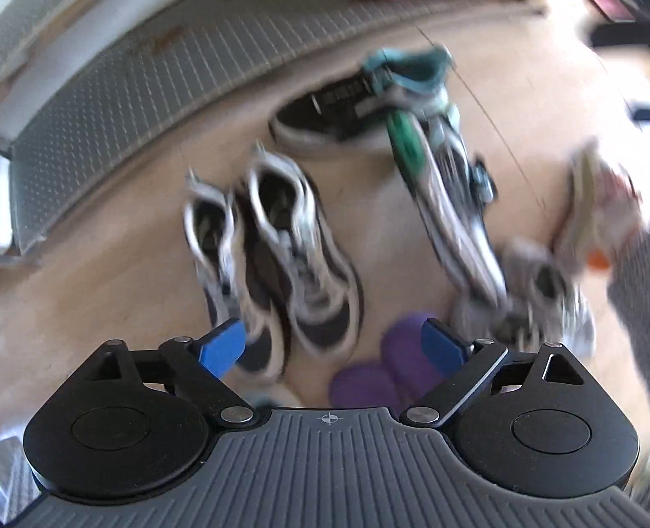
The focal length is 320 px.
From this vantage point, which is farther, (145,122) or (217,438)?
(145,122)

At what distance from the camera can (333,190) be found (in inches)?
15.72

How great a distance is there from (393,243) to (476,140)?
200mm

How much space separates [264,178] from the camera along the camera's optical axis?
1.061 ft

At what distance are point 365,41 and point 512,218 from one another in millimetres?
333

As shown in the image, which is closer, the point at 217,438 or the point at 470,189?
the point at 217,438

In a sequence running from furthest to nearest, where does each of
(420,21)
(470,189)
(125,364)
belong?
1. (420,21)
2. (470,189)
3. (125,364)

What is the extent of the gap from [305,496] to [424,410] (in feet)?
0.11

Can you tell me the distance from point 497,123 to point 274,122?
0.33m

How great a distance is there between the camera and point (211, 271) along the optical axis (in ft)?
1.08

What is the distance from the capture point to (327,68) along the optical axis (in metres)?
0.41

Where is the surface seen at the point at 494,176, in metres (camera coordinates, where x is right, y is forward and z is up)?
(0.242, 0.387, 0.123)

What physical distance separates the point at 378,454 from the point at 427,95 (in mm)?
351

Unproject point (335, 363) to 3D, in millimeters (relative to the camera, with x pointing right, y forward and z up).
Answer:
(14, 388, -127)

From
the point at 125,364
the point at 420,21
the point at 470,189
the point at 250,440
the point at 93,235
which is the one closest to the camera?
the point at 250,440

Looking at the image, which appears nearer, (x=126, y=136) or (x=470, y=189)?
(x=470, y=189)

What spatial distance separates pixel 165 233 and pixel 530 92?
2.071ft

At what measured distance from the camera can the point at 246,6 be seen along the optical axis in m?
0.37

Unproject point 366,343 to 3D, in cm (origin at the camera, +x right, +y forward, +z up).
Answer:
(5.2, 38.7, -10.1)

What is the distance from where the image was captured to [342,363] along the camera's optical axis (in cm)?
38.7

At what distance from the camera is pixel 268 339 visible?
35.4cm

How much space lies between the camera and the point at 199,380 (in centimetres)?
7.4

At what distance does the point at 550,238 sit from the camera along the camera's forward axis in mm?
378
